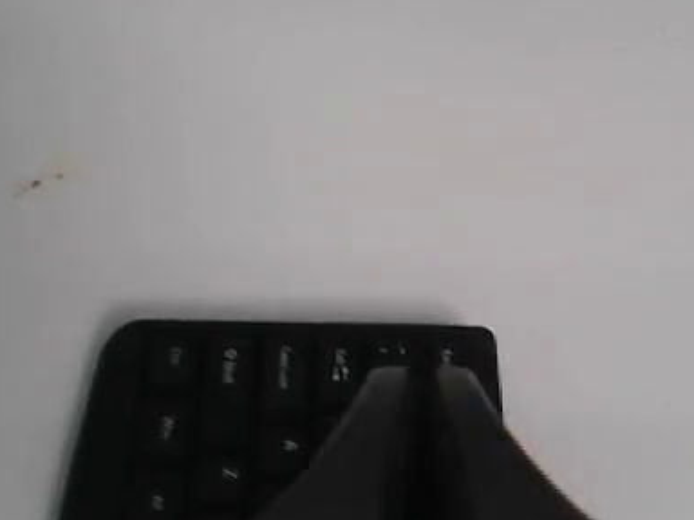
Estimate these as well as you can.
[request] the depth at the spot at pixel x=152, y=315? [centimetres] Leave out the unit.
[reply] 34.4
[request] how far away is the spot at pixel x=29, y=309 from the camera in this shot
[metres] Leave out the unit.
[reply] 0.342
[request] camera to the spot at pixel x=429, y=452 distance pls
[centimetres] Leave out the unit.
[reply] 9.9
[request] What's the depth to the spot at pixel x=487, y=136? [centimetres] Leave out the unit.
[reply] 40.1
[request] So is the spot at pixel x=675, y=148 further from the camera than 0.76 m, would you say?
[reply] No
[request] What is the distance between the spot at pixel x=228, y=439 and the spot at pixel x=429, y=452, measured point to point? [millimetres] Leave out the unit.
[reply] 213
